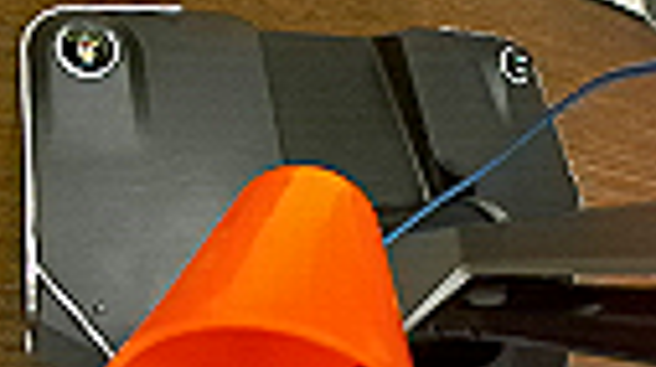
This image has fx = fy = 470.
| more remote of the spot at pixel (369, 312) and the spot at pixel (116, 240) | The spot at pixel (116, 240). |
| the spot at pixel (240, 74) or the spot at pixel (457, 116) farther away | The spot at pixel (457, 116). |
| farther target (the spot at pixel (178, 307), the spot at pixel (49, 167)) | The spot at pixel (49, 167). |
| the spot at pixel (100, 317) distance from viewpoint | 37 centimetres. |
